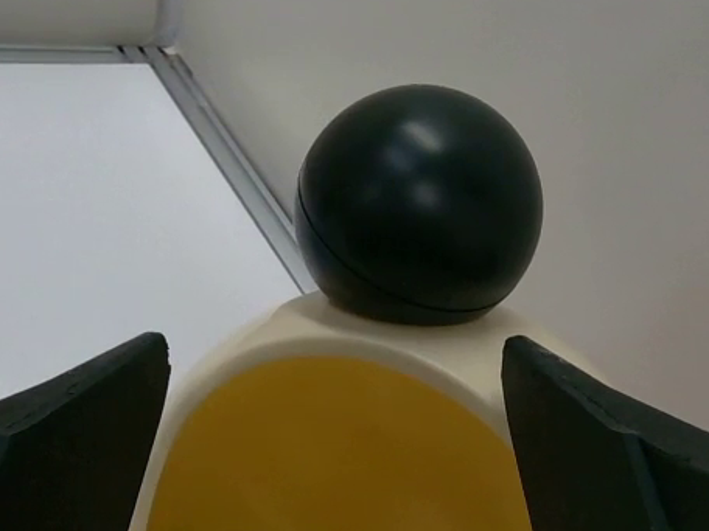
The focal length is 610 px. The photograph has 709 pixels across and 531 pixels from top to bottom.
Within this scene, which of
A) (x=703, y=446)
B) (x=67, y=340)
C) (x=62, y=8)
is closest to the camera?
(x=703, y=446)

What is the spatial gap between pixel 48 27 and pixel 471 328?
0.831m

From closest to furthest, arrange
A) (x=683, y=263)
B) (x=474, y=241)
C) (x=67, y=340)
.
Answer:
(x=474, y=241) → (x=683, y=263) → (x=67, y=340)

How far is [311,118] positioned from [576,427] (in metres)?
0.594

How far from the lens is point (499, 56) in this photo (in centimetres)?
46.1

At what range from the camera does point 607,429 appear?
3.45 inches

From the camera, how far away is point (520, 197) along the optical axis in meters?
0.164

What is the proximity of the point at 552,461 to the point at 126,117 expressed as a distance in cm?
72.6

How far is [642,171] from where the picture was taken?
0.392 metres

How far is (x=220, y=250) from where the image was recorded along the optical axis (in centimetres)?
63.8

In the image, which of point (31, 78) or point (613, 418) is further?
point (31, 78)

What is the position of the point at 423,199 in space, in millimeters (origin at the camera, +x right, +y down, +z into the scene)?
(18, -17, 155)

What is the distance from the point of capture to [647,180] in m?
0.391

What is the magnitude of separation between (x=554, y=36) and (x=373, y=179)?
12.84 inches

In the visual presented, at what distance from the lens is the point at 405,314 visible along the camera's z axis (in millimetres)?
170

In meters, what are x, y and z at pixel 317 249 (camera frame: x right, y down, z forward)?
(-0.010, -0.005, 0.175)

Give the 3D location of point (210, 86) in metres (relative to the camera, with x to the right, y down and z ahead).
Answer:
(-0.194, -0.243, 0.826)

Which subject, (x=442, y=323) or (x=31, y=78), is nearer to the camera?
(x=442, y=323)

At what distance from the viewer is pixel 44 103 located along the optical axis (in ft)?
2.275

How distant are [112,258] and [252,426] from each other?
17.13 inches

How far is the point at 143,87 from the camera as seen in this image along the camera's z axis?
30.92 inches

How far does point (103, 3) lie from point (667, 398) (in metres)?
0.819
